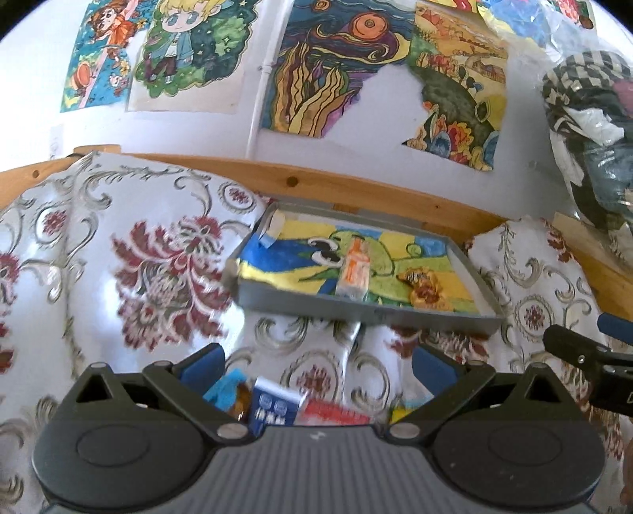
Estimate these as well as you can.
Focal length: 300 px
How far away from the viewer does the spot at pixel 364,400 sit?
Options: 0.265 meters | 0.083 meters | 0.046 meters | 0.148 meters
0.265 meters
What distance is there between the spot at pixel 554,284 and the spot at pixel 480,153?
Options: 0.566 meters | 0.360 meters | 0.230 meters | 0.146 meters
0.360 meters
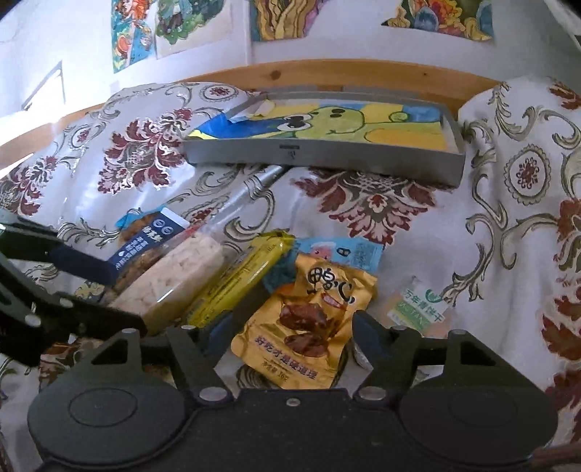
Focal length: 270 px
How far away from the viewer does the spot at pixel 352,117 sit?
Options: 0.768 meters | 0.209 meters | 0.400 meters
0.400 meters
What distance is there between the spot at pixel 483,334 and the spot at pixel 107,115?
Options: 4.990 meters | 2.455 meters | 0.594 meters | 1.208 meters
0.594 meters
